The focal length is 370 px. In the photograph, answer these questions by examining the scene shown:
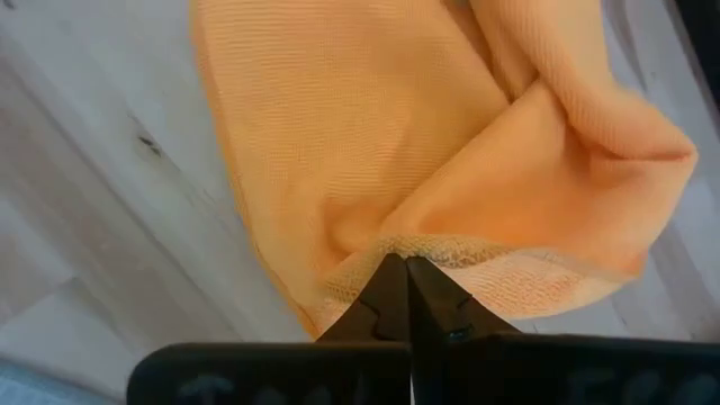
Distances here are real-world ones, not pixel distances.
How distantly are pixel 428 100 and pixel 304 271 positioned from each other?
101 mm

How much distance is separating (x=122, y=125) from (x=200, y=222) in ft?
0.174

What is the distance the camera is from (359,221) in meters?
0.170

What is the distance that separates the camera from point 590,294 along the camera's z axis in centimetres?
15.9

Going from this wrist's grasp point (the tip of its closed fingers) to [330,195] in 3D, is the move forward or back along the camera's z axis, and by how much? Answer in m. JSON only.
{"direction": "forward", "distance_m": 0.059}

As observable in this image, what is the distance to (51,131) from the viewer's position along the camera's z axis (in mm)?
150

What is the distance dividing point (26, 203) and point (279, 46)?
0.409 ft

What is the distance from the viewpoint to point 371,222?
0.171 metres

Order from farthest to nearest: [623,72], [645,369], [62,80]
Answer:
[623,72]
[62,80]
[645,369]

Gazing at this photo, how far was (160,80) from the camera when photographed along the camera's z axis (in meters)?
0.159

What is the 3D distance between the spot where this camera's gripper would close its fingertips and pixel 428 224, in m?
0.055

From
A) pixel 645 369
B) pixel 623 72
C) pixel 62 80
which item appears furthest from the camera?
pixel 623 72

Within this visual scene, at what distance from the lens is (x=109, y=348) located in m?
0.162

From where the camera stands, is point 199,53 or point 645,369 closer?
point 645,369

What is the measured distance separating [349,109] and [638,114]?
0.141 meters

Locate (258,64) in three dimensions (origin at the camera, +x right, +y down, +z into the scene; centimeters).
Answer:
(-4.6, -6.1, 15.9)

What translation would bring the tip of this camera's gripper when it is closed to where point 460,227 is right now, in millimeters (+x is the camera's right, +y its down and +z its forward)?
(34, -8, 57)

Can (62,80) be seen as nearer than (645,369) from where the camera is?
No

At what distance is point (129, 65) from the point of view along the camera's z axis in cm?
15.6

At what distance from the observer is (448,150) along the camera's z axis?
0.180 metres

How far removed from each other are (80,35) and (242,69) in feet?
0.219

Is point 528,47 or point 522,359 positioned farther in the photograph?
point 528,47

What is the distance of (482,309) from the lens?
0.070 metres

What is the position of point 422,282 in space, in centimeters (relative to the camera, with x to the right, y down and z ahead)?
(1.4, 1.8, 8.3)

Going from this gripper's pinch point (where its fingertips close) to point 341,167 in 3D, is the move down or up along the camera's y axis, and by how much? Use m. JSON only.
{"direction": "up", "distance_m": 0.036}

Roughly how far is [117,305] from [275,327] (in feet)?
0.232

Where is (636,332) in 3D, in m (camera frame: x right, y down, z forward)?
(0.181, 0.085, 0.239)
